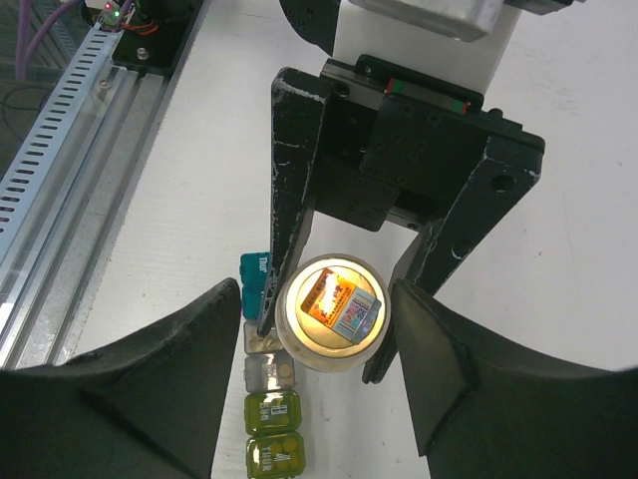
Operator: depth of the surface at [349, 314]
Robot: Close to 13.9 cm.
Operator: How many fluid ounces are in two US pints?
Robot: Two US pints are 32 US fluid ounces.
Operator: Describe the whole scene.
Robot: Black robotic gripper fingers are around a round object with a colourful label on top, above a pale work surface. A line of small teal, clear and green containers sits on the surface, and a metal rail with some wiring is at the left. Two more dark gripper jaws reach in from the bottom corners.
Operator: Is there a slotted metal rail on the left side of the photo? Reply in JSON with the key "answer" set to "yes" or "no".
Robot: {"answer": "yes"}
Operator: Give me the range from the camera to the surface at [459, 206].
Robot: 14.7 cm or so.
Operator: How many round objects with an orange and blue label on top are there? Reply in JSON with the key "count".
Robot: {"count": 1}
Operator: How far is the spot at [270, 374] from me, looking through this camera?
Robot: Looks like 30.0 cm.
